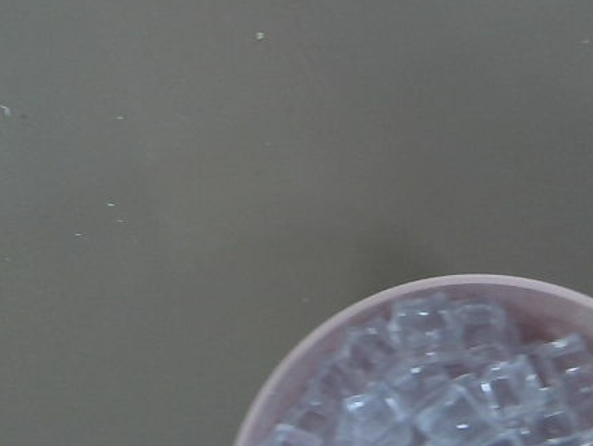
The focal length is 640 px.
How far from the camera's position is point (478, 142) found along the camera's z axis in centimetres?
33.3

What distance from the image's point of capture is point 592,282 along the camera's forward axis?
0.322 meters

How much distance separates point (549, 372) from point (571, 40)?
6.89 inches

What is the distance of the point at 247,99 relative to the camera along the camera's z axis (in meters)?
0.353

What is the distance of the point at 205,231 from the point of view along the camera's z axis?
353mm

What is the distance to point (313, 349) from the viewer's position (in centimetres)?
25.2

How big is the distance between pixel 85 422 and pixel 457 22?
29.7 cm

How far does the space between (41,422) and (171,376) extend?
0.077 m

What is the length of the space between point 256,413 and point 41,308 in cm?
17.4

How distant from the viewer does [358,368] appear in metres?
0.272

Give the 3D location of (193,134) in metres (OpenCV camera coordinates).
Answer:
(-0.058, -0.049, 0.356)

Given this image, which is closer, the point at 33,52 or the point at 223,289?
the point at 223,289

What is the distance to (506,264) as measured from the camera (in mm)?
329

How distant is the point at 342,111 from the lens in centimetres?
34.5

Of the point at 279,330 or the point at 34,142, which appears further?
the point at 34,142

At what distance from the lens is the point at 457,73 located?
13.26 inches

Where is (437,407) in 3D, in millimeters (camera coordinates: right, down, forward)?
(58, 76, 265)

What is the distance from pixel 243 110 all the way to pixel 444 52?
0.115 m

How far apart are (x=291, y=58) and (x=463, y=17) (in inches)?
3.82

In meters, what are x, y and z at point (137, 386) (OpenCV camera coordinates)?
(-0.086, 0.088, 0.354)

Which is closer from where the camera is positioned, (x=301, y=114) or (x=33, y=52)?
(x=301, y=114)
